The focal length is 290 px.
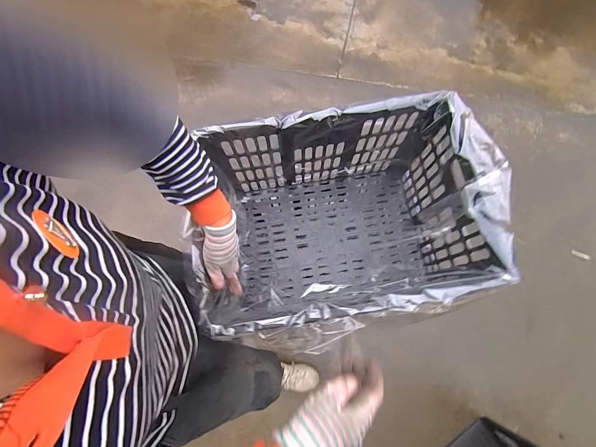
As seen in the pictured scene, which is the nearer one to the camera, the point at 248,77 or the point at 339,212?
the point at 339,212

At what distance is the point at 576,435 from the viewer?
3.564 ft

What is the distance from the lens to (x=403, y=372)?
122.6 centimetres

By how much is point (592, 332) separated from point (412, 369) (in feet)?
2.474

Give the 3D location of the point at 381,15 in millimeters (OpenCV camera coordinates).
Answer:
(455, -1127, 1585)

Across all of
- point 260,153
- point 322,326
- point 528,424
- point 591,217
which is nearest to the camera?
point 260,153

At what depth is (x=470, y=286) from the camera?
44.7cm

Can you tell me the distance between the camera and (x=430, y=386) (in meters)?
1.168

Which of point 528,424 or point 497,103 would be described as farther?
point 497,103

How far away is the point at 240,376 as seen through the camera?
0.605 metres

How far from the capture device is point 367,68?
1521 millimetres

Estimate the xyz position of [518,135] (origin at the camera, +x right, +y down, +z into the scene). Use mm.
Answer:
(1055, -423, 1396)

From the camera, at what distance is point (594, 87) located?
54.55 inches

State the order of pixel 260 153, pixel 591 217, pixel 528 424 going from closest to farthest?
pixel 260 153, pixel 528 424, pixel 591 217

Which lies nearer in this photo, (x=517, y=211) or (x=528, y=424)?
(x=528, y=424)

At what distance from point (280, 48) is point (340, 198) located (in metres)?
1.189

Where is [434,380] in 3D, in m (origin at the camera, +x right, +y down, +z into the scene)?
(0.551, 0.638, 1.183)

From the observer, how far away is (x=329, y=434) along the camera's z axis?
1.002ft

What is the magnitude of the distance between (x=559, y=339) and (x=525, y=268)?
0.307 metres

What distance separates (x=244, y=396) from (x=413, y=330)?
0.987m

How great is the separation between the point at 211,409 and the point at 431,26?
6.326 feet

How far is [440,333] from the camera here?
136.4cm

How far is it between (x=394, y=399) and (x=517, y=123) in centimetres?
138.4
